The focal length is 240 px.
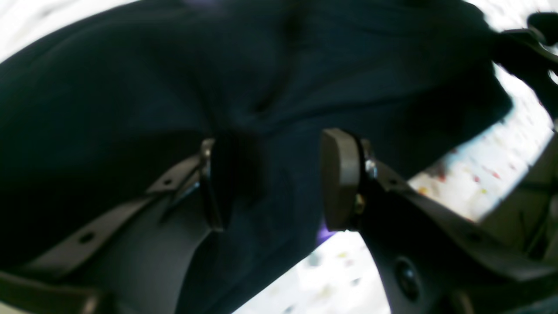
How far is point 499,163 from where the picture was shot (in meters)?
0.252

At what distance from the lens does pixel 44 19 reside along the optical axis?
122 mm

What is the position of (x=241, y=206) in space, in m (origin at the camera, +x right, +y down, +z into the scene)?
(-0.028, 0.031, 0.156)

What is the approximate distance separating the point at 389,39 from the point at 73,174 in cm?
24.0

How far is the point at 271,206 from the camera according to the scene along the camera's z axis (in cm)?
16.1

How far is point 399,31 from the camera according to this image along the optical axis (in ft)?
0.682

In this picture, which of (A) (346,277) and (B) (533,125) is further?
(B) (533,125)

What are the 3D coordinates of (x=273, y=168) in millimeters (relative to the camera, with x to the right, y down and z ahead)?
(-7, 6, 156)

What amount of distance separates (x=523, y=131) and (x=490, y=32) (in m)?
0.121

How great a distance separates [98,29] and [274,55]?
99 millimetres

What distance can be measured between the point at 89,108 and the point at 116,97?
0.042 ft

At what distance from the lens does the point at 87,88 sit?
0.377ft

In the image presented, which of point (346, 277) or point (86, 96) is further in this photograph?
point (346, 277)

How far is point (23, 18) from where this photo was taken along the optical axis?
11.9 centimetres

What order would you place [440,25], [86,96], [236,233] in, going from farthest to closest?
1. [440,25]
2. [236,233]
3. [86,96]

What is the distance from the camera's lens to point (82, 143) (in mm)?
114

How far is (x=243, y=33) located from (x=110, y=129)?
0.100 meters

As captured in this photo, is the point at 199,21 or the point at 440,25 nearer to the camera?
the point at 199,21

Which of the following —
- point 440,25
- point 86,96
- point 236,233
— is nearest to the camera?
point 86,96

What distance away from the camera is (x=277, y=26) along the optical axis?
0.549 feet

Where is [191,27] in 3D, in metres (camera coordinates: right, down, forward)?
(-0.057, -0.082, 0.147)

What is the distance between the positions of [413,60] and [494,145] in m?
0.138

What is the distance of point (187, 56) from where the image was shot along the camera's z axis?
5.60 inches
